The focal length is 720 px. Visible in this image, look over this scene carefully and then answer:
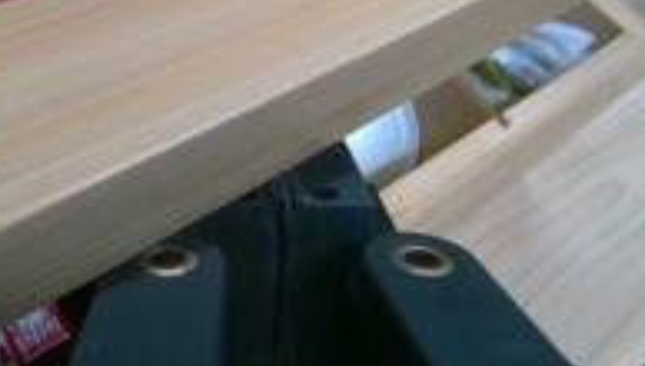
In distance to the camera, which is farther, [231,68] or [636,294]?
[636,294]

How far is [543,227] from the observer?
0.909 ft

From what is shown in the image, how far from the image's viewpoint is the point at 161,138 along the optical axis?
0.067 meters

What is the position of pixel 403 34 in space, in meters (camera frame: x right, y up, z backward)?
(0.009, 0.017, -0.086)

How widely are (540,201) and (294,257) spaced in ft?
0.713

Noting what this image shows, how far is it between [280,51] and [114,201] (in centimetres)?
2.6

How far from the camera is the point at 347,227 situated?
0.082 metres

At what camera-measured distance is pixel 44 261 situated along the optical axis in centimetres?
6.3

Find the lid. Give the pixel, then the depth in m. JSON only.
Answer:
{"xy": [174, 61], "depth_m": 0.075}

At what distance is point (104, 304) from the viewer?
0.066 m

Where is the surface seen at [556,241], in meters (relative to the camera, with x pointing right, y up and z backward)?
(0.080, -0.019, -0.276)

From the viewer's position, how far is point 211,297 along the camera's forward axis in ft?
0.224

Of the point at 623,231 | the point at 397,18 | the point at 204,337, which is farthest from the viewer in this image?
the point at 623,231

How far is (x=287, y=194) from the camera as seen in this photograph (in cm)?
8.3

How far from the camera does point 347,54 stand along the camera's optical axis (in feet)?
0.267

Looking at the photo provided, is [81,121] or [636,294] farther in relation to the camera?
[636,294]

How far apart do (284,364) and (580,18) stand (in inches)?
7.01
